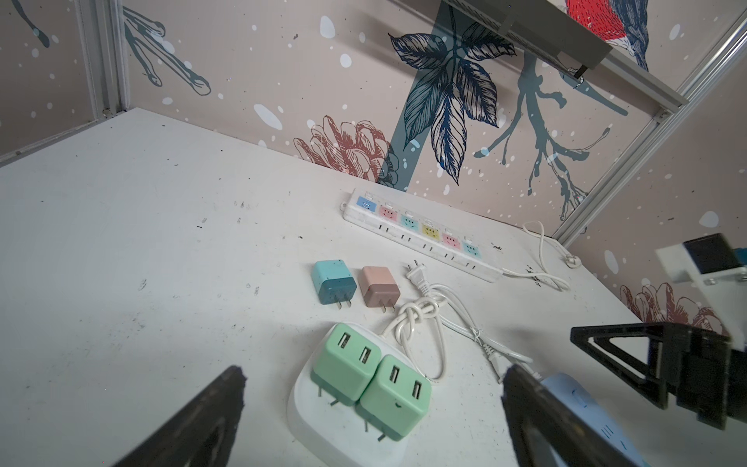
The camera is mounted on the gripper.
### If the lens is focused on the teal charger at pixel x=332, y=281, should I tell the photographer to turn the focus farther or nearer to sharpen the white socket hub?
nearer

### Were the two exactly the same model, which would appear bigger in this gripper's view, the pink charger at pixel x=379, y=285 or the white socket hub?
the white socket hub

